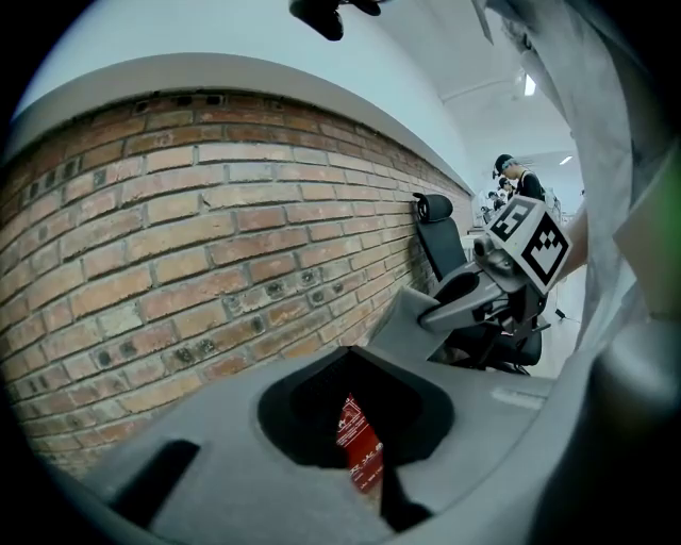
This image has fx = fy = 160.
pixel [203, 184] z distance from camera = 0.250 m.
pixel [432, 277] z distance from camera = 1.019 m.
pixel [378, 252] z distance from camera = 0.619 m.
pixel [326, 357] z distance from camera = 0.095 m.
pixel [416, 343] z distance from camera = 0.198 m.
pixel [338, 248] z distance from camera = 0.490 m.
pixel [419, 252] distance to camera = 0.869 m.
